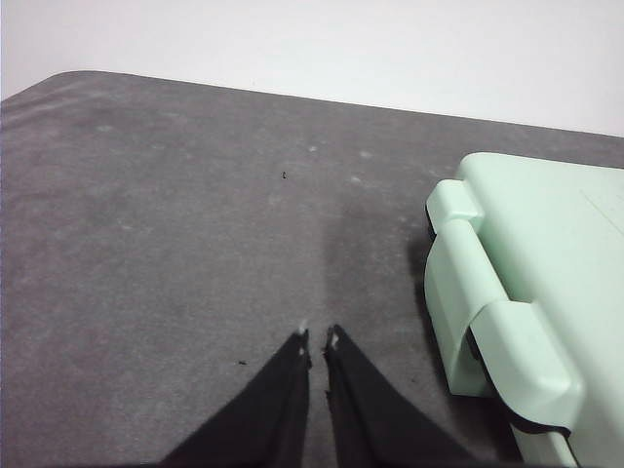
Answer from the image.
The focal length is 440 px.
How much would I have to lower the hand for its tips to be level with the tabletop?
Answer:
The tips are 11.7 cm up.
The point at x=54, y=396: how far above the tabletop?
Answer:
Its height is 0.0 cm.
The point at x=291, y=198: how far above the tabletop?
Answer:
Its height is 0.0 cm.
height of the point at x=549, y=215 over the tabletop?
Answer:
It's 8.9 cm up.
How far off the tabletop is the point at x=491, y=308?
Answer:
Its height is 7.5 cm.
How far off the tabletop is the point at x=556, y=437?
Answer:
It's 5.8 cm up.
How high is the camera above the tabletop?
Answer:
It's 20.9 cm up.
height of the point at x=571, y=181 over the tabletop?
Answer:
Its height is 8.9 cm.
